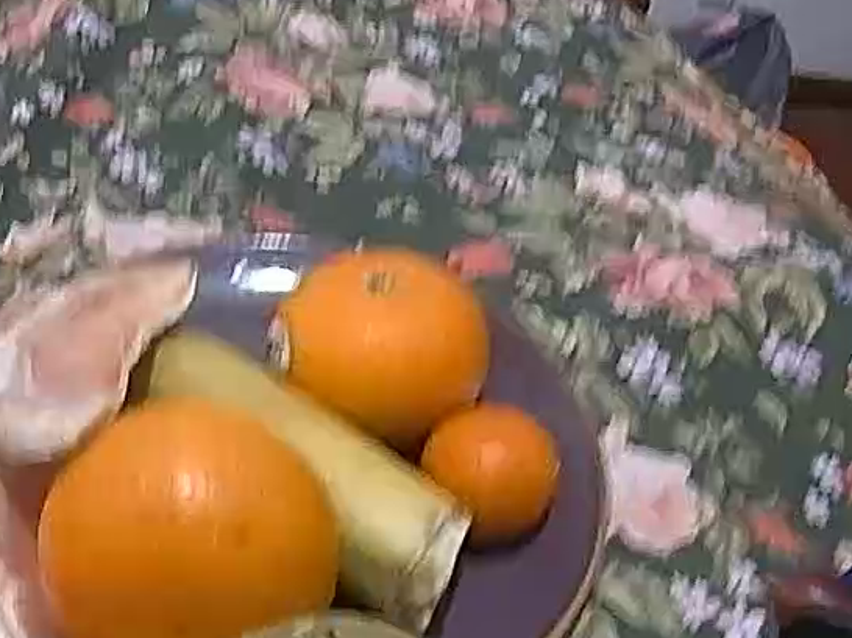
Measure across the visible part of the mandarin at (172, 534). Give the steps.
Actual span ≈ 6.2 cm
Edges: (47, 595), (308, 469)
Apparent span = √((308 − 47)² + (595 − 469)²) = 290 px
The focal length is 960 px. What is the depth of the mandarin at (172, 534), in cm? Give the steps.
Depth = focal length × actual span ÷ apparent span = 960 × 6.2 ÷ 290 = 20.5 cm
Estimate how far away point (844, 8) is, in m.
1.678
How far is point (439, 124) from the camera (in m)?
0.454
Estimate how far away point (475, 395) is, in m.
0.280
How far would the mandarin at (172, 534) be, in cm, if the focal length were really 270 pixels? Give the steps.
Depth = focal length × actual span ÷ apparent span = 270 × 6.2 ÷ 290 = 5.8 cm
